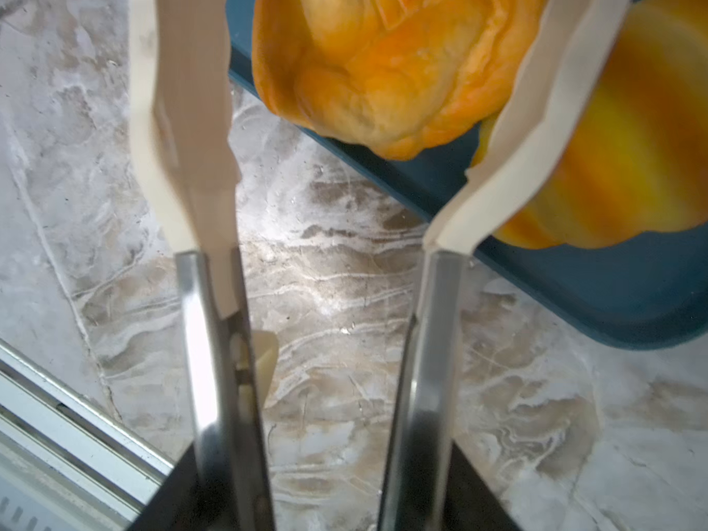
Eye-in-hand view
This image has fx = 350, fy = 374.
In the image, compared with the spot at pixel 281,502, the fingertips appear higher.
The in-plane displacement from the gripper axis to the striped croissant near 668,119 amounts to 0.083 m right and 0.071 m up.
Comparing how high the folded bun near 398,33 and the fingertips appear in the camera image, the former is higher.
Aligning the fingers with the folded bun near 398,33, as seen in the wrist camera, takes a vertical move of 0.089 m up.
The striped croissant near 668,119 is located 0.112 m from the end effector's fingertips.
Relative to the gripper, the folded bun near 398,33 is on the right.
